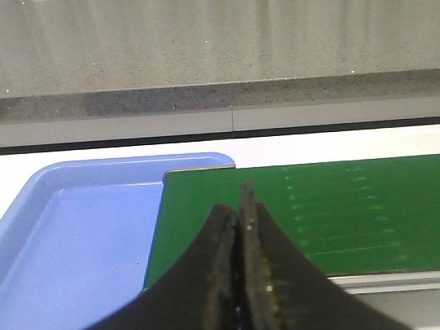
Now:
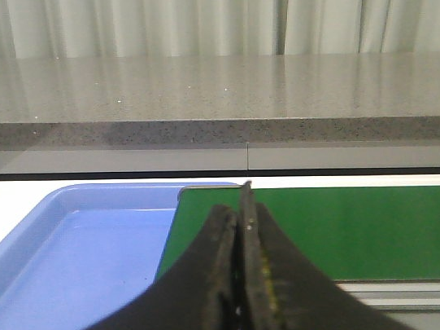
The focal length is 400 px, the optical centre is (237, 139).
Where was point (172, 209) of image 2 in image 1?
[160, 185]
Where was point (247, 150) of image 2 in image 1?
[232, 112]
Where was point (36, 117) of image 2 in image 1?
[7, 90]
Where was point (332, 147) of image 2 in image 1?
[317, 106]
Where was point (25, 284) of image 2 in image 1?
[21, 276]
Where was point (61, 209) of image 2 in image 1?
[47, 190]
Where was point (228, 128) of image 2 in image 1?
[211, 92]
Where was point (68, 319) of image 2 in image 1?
[67, 312]
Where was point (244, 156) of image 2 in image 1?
[229, 118]
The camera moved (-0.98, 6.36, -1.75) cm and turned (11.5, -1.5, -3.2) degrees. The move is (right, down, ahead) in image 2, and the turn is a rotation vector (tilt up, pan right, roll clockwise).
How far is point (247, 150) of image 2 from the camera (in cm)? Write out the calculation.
Same point in image 1: (232, 112)
Lens distortion: small
With the camera's turn undone = (232, 112) rotated by (-11.5, 1.5, 3.2) degrees = (242, 193)
Disparity in y = 193 - 150 = 43 px
Pixels from centre = 193 - 139 = 54 px
Depth = (focal length · move down - pixels from centre · move ahead) / disparity = (400 · 6.36 - 54 · (-1.75)) / 43 = (2544 - (-94.5)) / 43 = 2638.5 / 43 = 61.4 cm
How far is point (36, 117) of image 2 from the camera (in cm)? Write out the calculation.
Same point in image 1: (7, 90)
Lens distortion: small
With the camera's turn undone = (7, 90) rotated by (-11.5, 1.5, 3.2) degrees = (23, 158)
Disparity in y = 158 - 117 = 41 px
Pixels from centre = 158 - 139 = 19 px
Depth = (focal length · move down - pixels from centre · move ahead) / disparity = (400 · 6.36 - 19 · (-1.75)) / 41 = (2544 - (-33.25)) / 41 = 2577.25 / 41 = 62.9 cm
